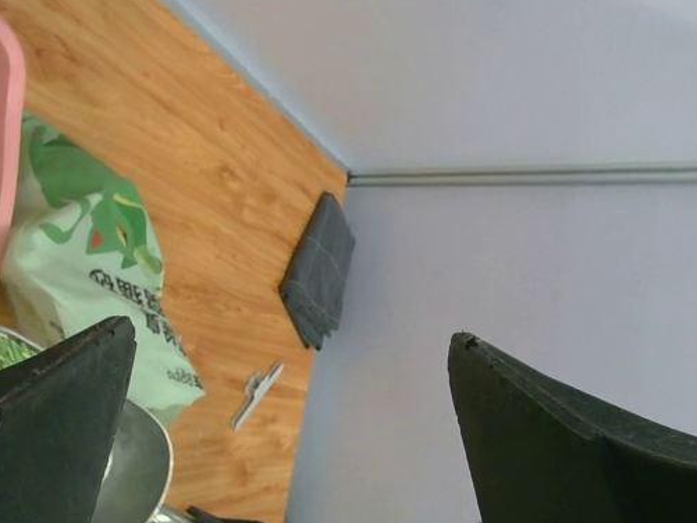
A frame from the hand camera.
The light green bag at (82, 258) sideways from the fingers: how far?
Answer:
left 17.7cm
I need the approach-axis distance from the fingertips to the light green bag at (82, 258).
Answer:
20.7cm
